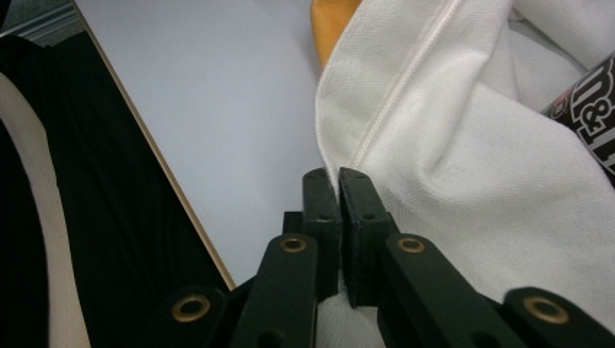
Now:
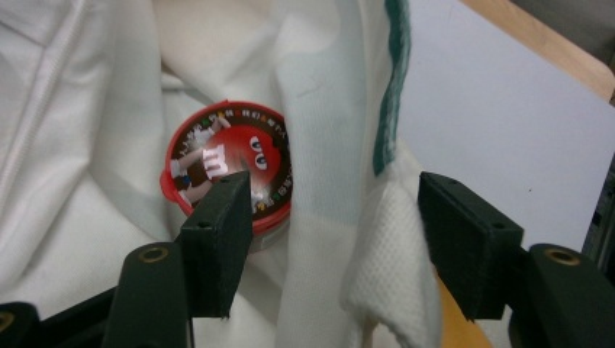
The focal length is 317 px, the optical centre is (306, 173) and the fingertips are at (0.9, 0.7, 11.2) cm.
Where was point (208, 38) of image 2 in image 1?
out of view
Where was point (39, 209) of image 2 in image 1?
[446, 99]
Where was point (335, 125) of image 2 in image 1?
out of view
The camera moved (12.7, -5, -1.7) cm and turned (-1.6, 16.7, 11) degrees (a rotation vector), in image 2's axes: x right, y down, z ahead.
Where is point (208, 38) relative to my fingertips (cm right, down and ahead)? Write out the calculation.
In image 1: out of view, so can't triangulate
Depth by eye: about 20.7 cm
Right of the camera = (x - centre x) * depth / focal length = (208 - 306) * 20.7 / 317 = -6.4 cm
Down from the camera = (y - centre y) * depth / focal length = (38 - 173) * 20.7 / 317 = -8.8 cm
Offset = (right, down, depth) - fingertips = (-6.4, -8.8, 20.7) - (0.9, 0.7, 11.2) = (-7.3, -9.5, 9.5) cm
Between the fingers? no
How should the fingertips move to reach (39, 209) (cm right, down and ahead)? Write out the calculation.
In image 1: (446, 99)
Lens distortion: small
Without the rotation = (446, 99) rotated by (1.6, -16.7, -11) degrees = (331, 80)
Disparity in x = 331 - 39 = 292 px
Pixels from centre = 331 - 306 = 25 px
Depth = (focal length * move right - pixels from centre * move ahead) / disparity = (317 * 12.7 - 25 * (-1.7)) / 292 = (4025.9 - (-42.5)) / 292 = 4068.4 / 292 = 13.9 cm
Right of the camera: about -11.9 cm
Down from the camera: about 1.6 cm
Offset = (right, down, depth) - fingertips = (-11.9, 1.6, 13.9) - (0.9, 0.7, 11.2) = (-12.8, 0.9, 2.7) cm
Between the fingers? no
